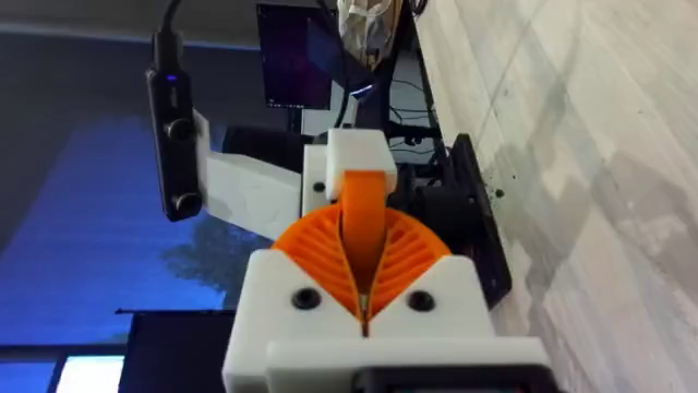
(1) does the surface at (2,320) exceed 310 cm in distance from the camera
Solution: no
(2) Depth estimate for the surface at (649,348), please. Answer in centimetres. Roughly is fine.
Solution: 22
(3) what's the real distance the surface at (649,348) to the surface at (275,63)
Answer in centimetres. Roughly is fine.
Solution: 206
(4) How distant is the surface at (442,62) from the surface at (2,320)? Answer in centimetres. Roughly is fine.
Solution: 256
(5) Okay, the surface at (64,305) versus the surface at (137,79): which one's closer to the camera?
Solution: surface at (64,305)
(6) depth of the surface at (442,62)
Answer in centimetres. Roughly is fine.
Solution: 59
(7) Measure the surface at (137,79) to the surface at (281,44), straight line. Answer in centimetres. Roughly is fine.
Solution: 173
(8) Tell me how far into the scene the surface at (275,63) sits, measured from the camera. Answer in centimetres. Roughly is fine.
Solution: 205
